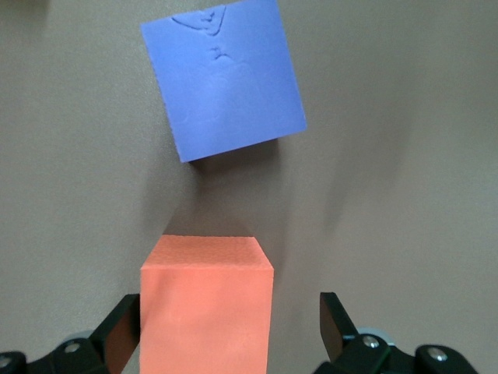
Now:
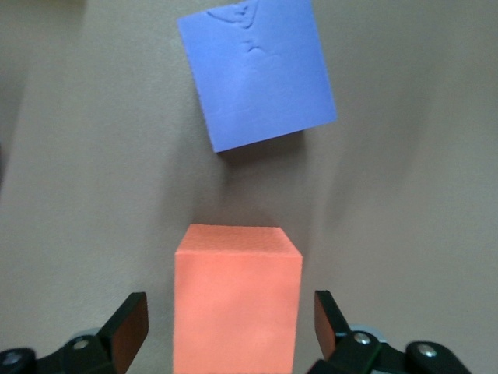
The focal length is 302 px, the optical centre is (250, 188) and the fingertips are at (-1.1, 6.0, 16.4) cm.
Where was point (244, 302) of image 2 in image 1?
[215, 316]
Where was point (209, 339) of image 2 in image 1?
[179, 356]
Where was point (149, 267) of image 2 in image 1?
[118, 281]
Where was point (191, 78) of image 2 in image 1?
[157, 85]
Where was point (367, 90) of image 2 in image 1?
[341, 98]
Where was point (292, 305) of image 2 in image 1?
[264, 318]
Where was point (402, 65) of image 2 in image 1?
[376, 72]
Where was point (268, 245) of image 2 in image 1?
[240, 257]
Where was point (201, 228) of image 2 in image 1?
[173, 240]
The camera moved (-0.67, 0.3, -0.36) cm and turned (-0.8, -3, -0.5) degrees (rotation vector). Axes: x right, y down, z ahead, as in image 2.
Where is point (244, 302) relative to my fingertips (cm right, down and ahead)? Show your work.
Match in image 1: (215, 316)
Lens distortion: small
Corrected for the turn = (215, 316) rotated by (0.8, 3, 0.5) degrees = (230, 310)
Parallax in x = 230 - 244 = -14 px
Pixels from centre = 230 - 250 = -20 px
Depth = (focal length * move right - pixels from centre * move ahead) / parallax = (302 * (-0.67) - (-20) * (-0.36)) / (-14) = (-202.34 - 7.2) / (-14) = -209.54 / (-14) = 15.0 cm
Right of the camera = (x - centre x) * depth / focal length = (244 - 250) * 15.0 / 302 = -0.3 cm
Down from the camera = (y - centre y) * depth / focal length = (302 - 188) * 15.0 / 302 = 5.7 cm
Offset = (right, down, depth) - fingertips = (-0.3, 5.7, 15.0) - (-1.1, 6.0, 16.4) = (0.8, -0.3, -1.4) cm
Between the fingers? yes
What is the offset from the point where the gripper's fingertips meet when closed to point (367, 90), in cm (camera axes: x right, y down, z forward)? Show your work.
Match in image 1: (341, 98)
Lens distortion: small
Corrected for the turn = (341, 98) rotated by (0.8, 3, 0.5) degrees = (360, 93)
Parallax in x = 360 - 367 = -7 px, too small to triangulate
Estimated depth: about 19.8 cm
Right of the camera = (x - centre x) * depth / focal length = (367 - 250) * 19.8 / 302 = 7.7 cm
Down from the camera = (y - centre y) * depth / focal length = (90 - 188) * 19.8 / 302 = -6.4 cm
Offset = (right, down, depth) - fingertips = (7.7, -6.4, 19.8) - (-1.1, 6.0, 16.4) = (8.8, -12.4, 3.4) cm
Between the fingers? no
